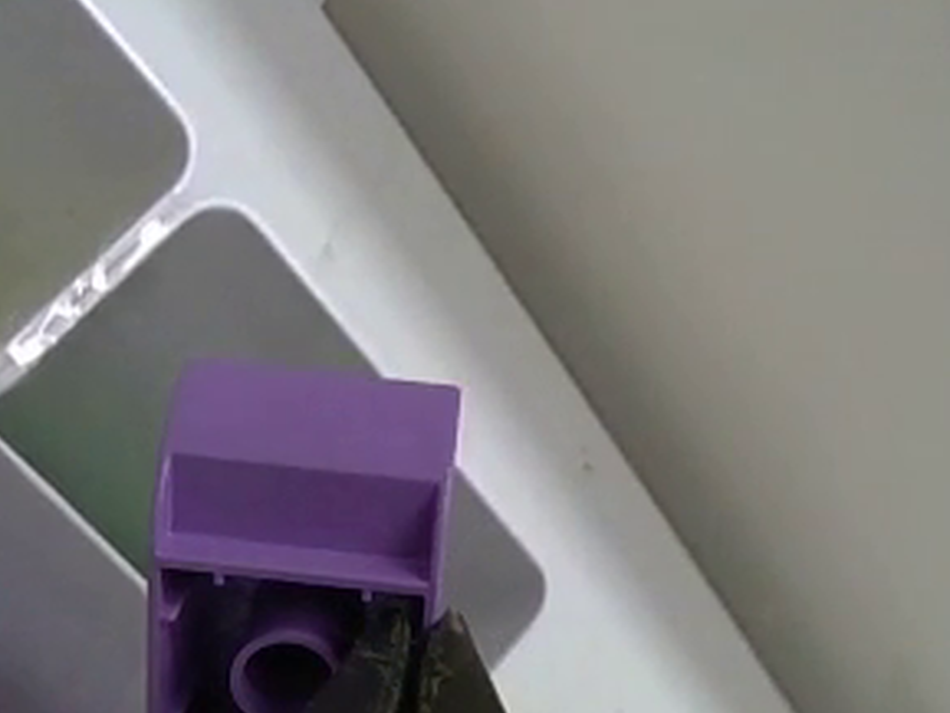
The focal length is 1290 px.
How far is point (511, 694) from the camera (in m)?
0.422
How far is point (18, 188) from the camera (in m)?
0.208
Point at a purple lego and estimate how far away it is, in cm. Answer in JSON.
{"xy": [307, 481], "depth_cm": 14.0}
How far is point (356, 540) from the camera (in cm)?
14.3
